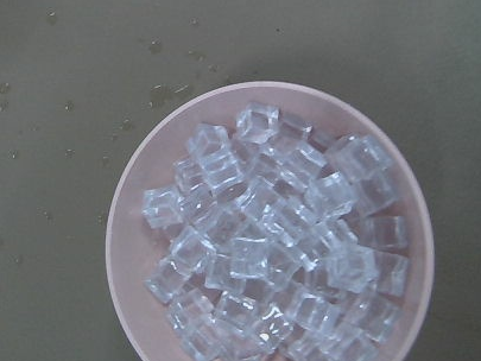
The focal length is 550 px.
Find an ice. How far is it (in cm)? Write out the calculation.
Location: (259, 119)
Opposite edges: (236, 122), (278, 122)
Size in the image = 278 - 236 = 42 px
Real size: about 2.8 cm
Depth = focal length * real size / size in the image = 550 * 2.8 / 42 = 36.7 cm
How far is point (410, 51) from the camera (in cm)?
40.1
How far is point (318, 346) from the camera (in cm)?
32.8
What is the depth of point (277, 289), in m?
0.348
